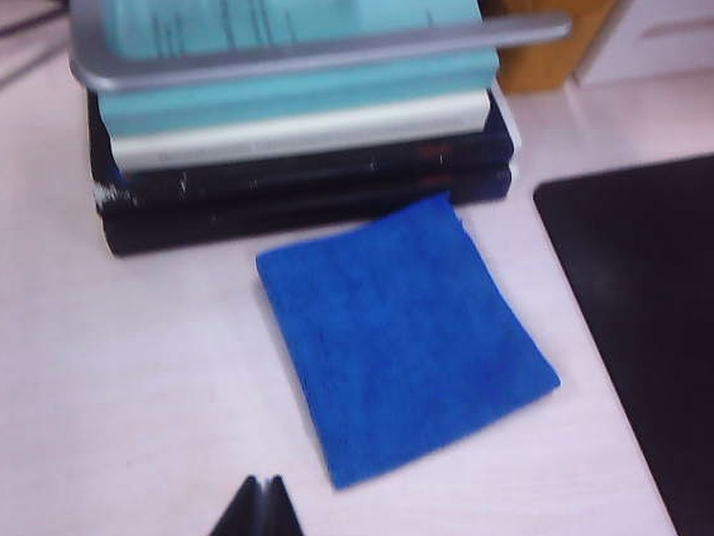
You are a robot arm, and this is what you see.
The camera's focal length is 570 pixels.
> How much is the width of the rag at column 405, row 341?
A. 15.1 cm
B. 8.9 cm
A.
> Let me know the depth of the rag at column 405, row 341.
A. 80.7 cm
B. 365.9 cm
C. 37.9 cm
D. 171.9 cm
C.
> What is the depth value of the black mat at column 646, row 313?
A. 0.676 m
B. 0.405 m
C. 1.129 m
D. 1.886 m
B.
